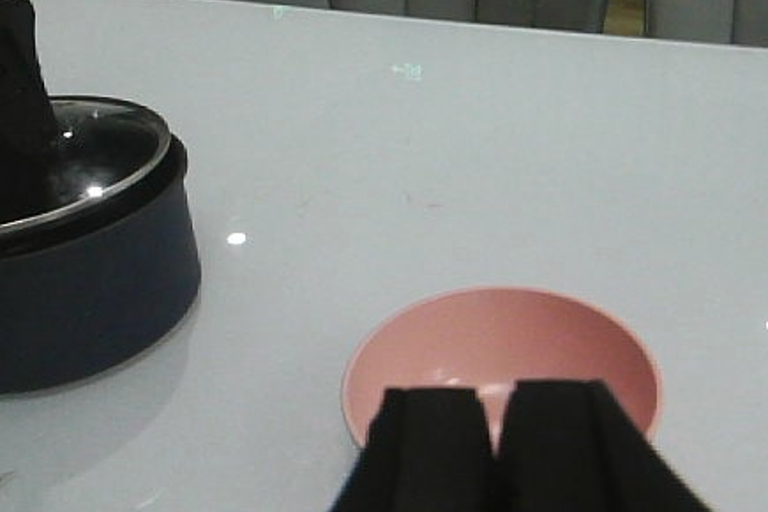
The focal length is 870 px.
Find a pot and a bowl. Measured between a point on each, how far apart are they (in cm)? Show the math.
Pot: pixel (59, 260), depth ~ 40.6 cm
Bowl: pixel (489, 338), depth ~ 42.2 cm
Gap across the image ~ 20.4 cm
Depth gap = 42.2 - 40.6 = 1.6 cm
Straight-line distance = sqrt(gap across the image**2 + depth gap**2) = sqrt(20.4**2 + 1.6**2) = 20.5 cm
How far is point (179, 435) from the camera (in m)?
0.421
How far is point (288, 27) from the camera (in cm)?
96.3
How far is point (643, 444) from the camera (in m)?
0.096
